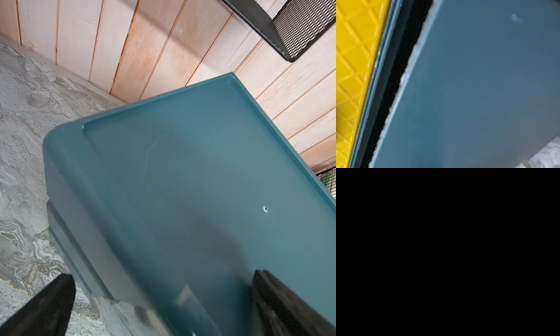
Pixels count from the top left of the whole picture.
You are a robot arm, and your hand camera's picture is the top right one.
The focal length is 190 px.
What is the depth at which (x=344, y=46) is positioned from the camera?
0.074 metres

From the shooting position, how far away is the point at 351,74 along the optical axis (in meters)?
0.081

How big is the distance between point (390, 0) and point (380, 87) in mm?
37

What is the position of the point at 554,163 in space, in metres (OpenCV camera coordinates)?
(0.088, 0.063, 0.160)

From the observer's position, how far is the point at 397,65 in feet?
0.279

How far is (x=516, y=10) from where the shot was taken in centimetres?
5.7

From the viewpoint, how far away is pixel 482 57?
0.063 meters

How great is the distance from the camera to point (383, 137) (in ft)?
0.241

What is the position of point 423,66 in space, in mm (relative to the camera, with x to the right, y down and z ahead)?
(-8, -5, 61)

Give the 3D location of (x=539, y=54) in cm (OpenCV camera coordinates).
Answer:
(3.1, -0.9, 6.9)

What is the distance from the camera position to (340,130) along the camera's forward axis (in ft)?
0.316

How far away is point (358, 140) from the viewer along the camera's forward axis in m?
0.102

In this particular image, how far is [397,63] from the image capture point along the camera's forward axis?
0.084 meters
